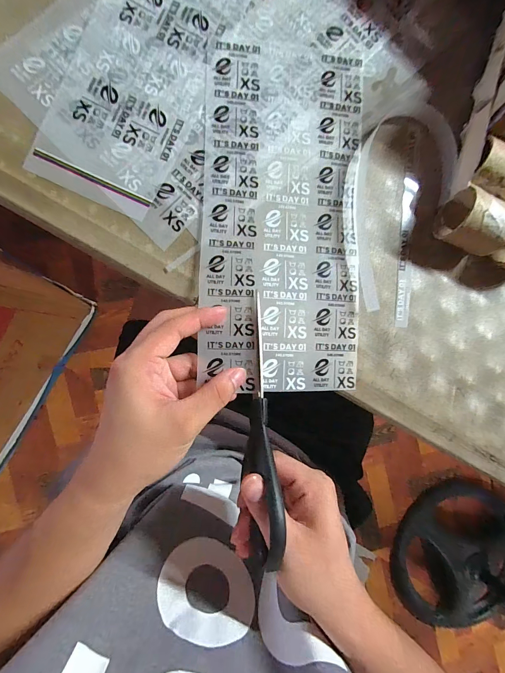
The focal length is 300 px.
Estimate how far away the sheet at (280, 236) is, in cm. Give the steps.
Edge pixels: (284, 41), (277, 392)
True span ≈ 28.7 cm
Span in the image = √((284 - 277)² + (392 - 41)²) = 351 px
Distance = focal length × true span / span in the image = 300 × 28.7 / 351 = 24.5 cm
